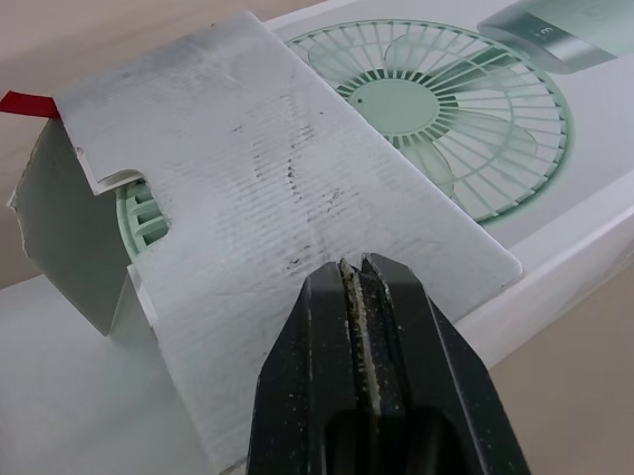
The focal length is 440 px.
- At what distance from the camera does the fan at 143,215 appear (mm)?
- 123 mm.
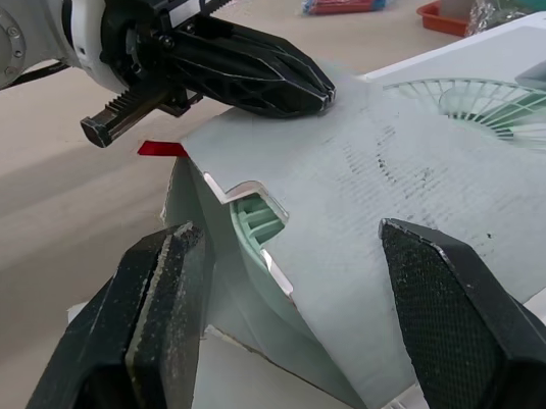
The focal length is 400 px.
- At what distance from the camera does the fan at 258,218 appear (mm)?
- 141 mm.
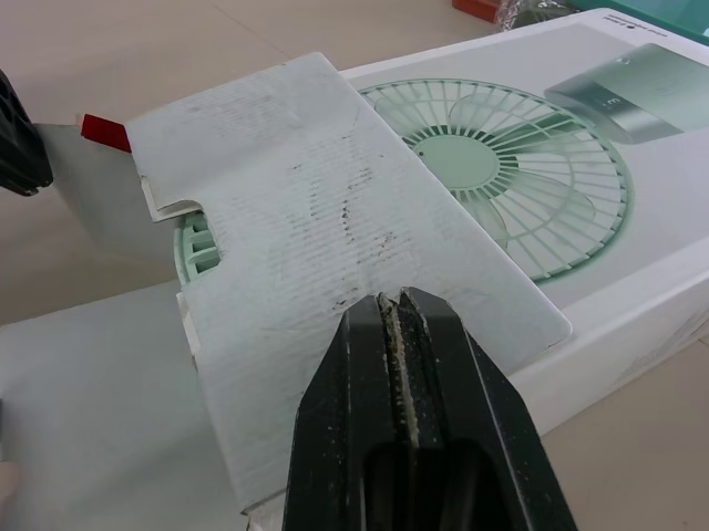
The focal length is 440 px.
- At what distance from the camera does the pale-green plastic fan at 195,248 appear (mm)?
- 125 mm.
